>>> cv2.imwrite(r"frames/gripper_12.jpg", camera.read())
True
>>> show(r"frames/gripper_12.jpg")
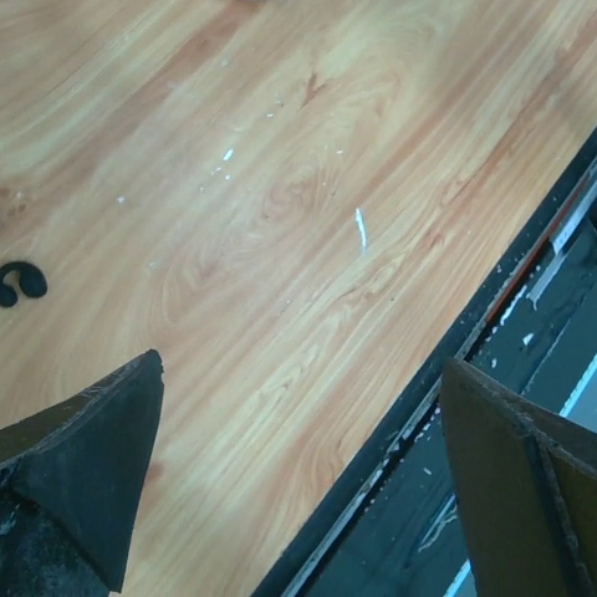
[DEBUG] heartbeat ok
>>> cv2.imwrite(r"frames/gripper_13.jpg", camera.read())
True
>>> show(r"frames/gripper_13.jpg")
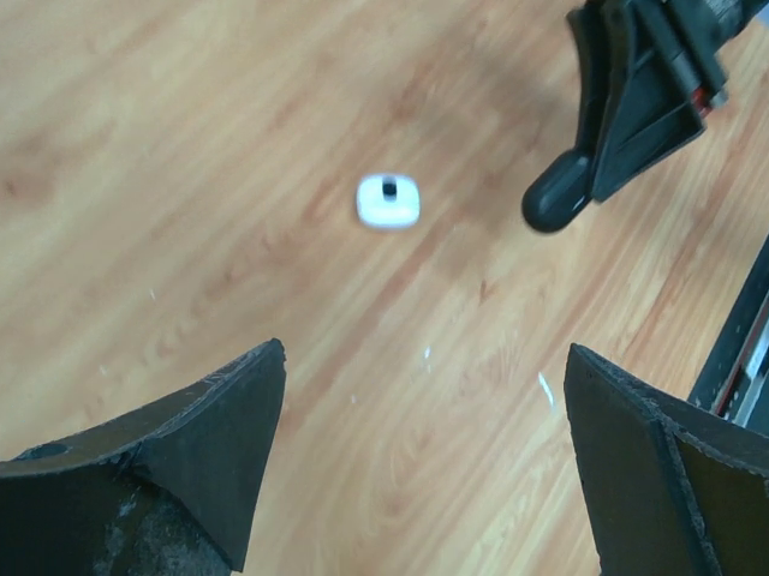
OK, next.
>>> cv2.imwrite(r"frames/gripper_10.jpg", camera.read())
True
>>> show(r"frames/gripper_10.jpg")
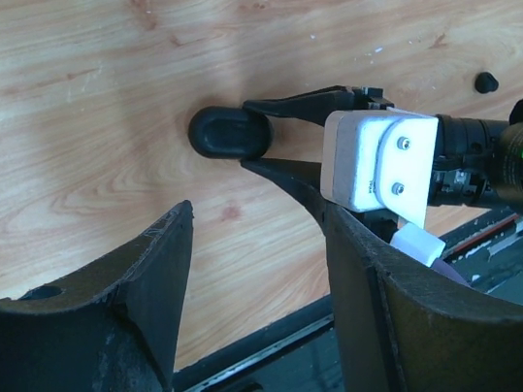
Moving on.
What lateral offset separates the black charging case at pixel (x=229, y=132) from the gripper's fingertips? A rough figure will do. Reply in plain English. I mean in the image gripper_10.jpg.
Looks like 23 millimeters to the left.

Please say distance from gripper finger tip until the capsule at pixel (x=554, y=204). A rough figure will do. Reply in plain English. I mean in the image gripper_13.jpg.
Distance is 229 millimeters.

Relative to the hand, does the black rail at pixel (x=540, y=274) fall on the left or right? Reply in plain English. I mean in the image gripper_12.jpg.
Right, as far as I can tell.

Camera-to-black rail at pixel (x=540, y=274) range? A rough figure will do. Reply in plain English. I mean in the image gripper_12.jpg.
I'd estimate 466 millimeters.

